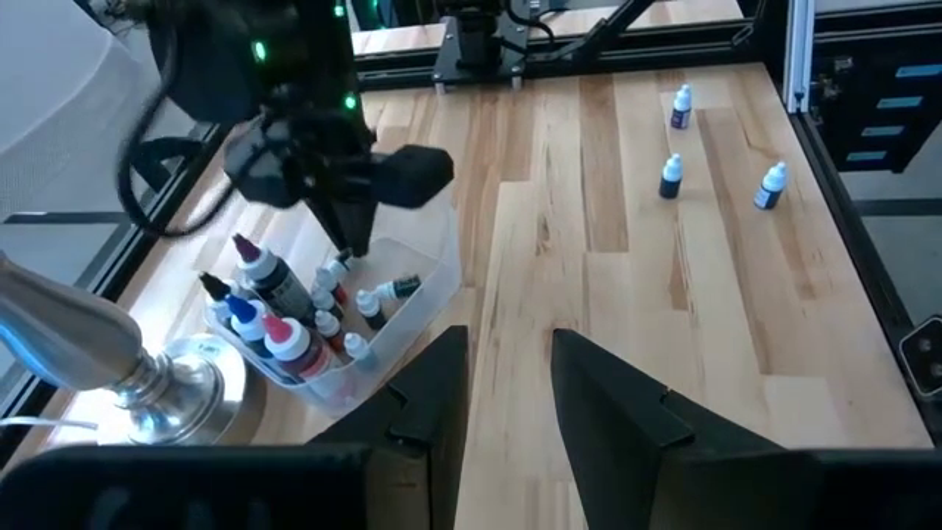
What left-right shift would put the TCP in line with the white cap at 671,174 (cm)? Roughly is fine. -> 19 centimeters right, approximately.
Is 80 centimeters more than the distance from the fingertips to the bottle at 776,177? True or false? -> true
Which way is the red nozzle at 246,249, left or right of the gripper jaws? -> Looks like left.
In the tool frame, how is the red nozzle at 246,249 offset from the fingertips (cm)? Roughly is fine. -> Go 19 centimeters left, 6 centimeters down and 26 centimeters forward.
